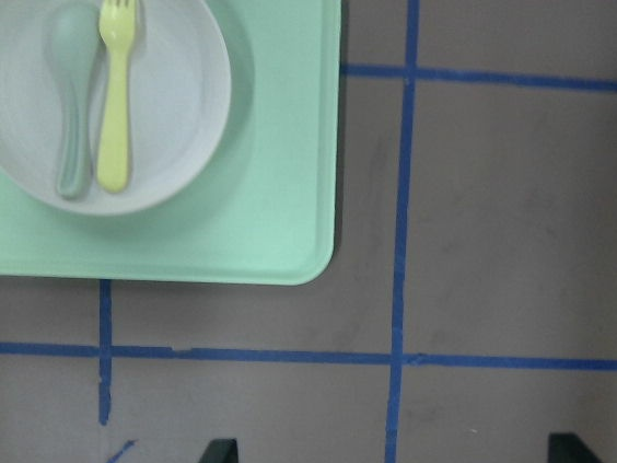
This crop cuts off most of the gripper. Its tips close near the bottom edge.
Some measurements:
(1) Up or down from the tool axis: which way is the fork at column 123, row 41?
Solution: Up
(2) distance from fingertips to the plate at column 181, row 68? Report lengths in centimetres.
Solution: Around 35.2cm
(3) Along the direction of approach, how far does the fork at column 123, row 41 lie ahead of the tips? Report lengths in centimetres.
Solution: Around 24.8cm
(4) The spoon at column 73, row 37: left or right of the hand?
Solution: Left
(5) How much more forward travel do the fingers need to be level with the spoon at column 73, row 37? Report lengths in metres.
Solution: Around 0.242m
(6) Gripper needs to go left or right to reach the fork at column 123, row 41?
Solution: Left
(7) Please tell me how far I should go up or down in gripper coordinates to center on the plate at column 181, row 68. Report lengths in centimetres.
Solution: Up: 18.6cm
